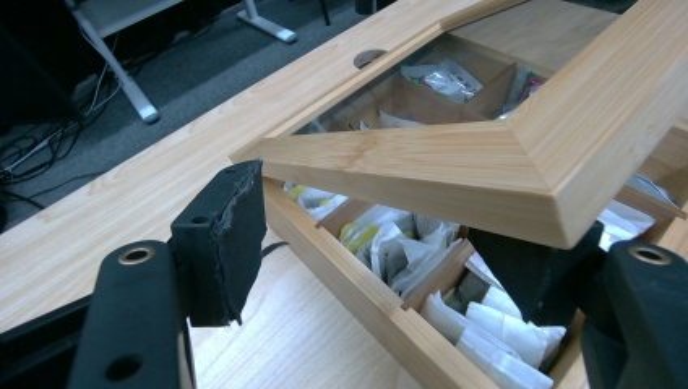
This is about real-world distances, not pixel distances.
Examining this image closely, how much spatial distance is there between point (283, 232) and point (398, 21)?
376 millimetres

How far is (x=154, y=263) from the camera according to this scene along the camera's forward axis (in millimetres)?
68

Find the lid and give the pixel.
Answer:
(489, 162)

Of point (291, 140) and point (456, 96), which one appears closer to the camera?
point (291, 140)

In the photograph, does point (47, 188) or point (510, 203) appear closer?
point (510, 203)

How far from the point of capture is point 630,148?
0.225 ft

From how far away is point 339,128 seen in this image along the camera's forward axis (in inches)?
10.96

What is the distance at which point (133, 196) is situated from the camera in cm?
35.4

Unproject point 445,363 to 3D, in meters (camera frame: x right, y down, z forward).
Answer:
(0.046, 0.076, 0.158)

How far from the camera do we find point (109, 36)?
5.624 feet

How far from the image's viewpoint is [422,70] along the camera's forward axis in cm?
30.9

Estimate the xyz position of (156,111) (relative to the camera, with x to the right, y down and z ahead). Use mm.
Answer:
(-826, -370, 1544)

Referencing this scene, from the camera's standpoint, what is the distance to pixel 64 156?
147.0cm

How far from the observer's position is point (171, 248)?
7.3 centimetres

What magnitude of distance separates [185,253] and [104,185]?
37.0 centimetres

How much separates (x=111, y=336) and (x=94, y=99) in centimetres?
203.3

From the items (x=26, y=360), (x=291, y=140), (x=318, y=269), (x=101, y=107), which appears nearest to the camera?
(x=26, y=360)
